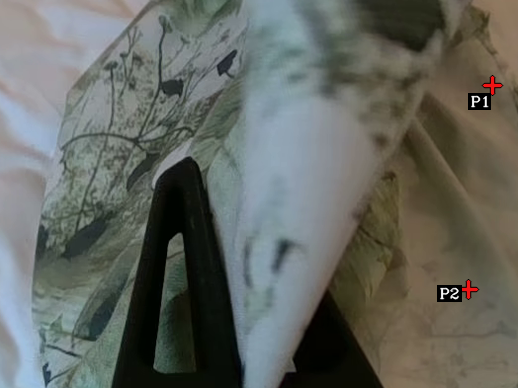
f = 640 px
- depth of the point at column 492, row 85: 19.7 in
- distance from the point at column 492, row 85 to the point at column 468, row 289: 7.1 in
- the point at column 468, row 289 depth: 15.4 in
